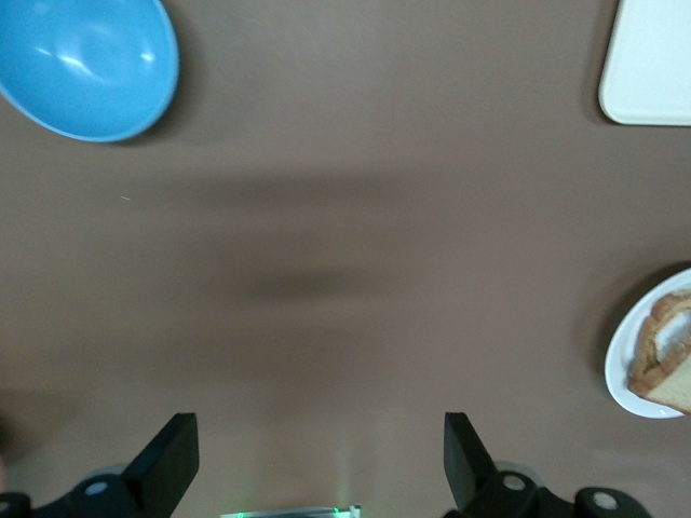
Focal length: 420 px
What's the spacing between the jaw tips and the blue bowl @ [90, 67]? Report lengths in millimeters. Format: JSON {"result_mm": 353}
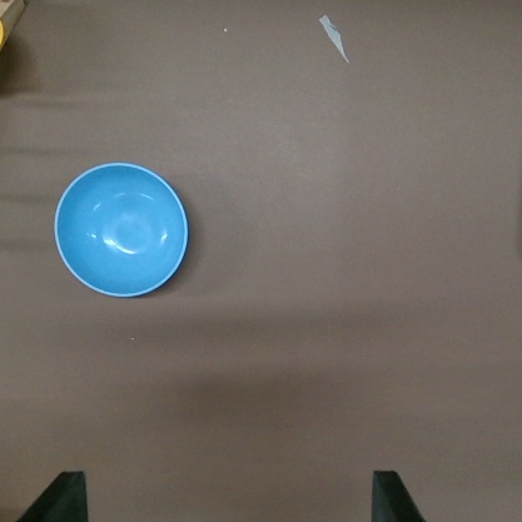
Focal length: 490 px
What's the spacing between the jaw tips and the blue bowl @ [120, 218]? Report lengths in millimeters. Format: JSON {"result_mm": 421}
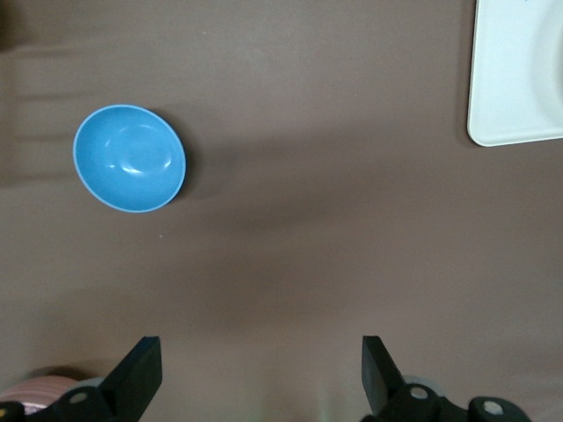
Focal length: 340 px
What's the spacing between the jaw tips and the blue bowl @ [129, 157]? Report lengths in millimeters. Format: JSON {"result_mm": 382}
